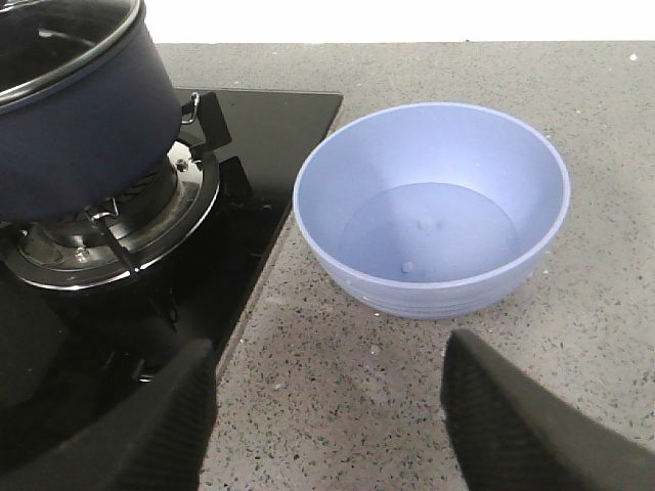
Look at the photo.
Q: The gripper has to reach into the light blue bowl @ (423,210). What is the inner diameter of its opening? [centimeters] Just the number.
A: 14.1
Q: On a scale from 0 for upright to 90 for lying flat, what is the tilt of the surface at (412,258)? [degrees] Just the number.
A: 86
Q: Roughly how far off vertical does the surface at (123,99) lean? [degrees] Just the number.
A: 5
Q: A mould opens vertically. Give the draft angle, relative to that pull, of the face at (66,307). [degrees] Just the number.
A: 89
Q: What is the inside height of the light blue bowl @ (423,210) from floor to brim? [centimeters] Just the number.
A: 6.6
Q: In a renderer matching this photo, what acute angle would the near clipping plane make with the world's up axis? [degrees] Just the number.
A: 48
